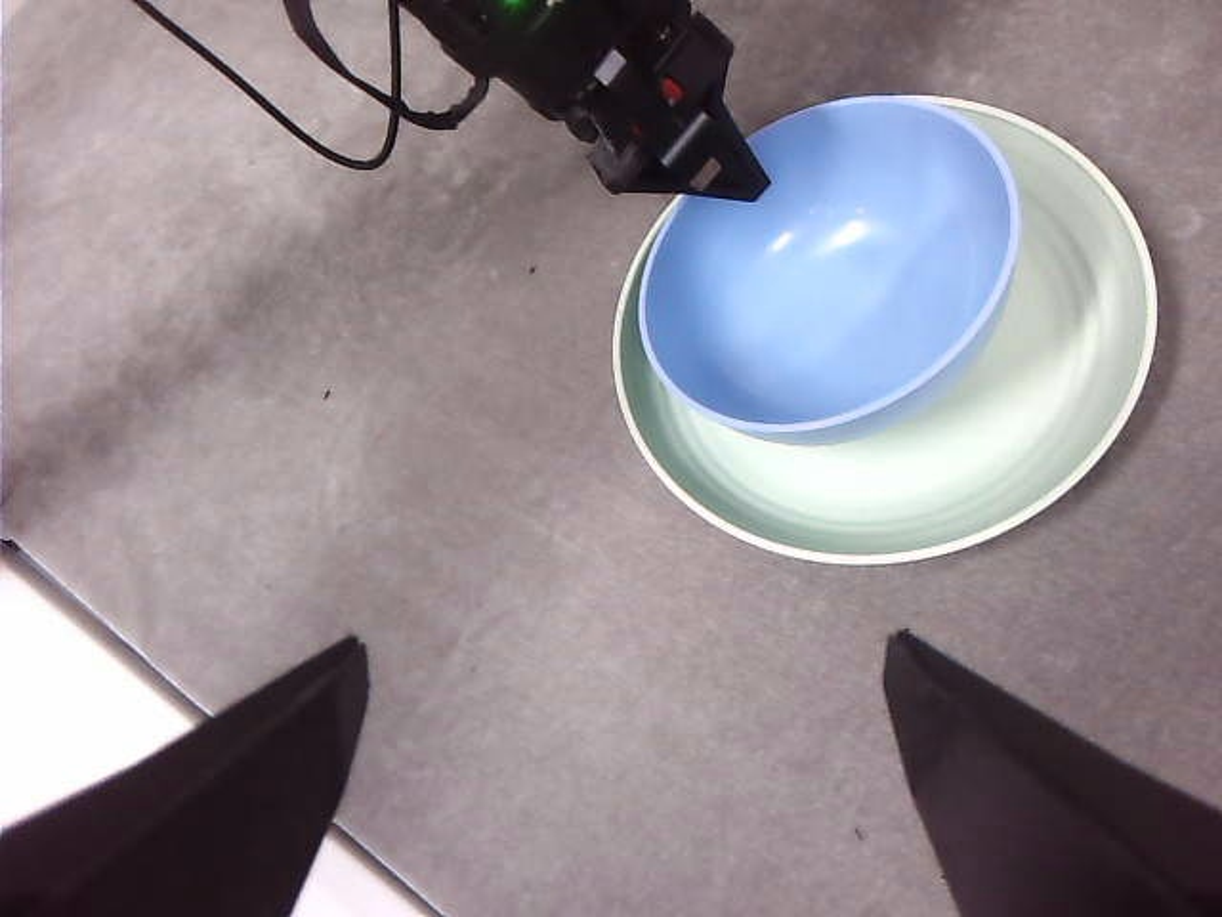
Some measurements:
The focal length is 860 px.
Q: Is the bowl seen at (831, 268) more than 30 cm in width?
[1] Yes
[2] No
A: [2] No
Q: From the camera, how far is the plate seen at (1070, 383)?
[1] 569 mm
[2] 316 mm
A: [2] 316 mm
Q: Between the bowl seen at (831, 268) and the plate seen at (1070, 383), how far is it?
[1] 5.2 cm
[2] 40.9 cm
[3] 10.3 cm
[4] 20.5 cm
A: [3] 10.3 cm
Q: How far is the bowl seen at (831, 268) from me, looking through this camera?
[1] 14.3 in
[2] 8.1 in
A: [1] 14.3 in
